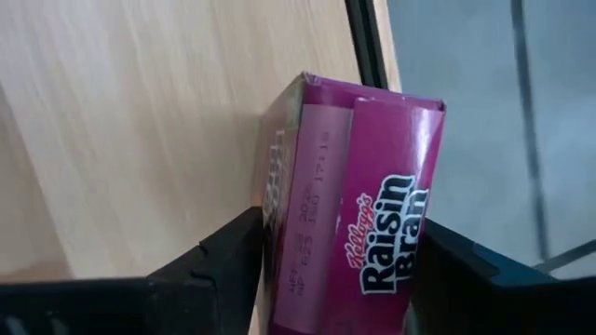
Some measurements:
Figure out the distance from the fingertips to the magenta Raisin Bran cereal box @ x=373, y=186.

~0.04 m

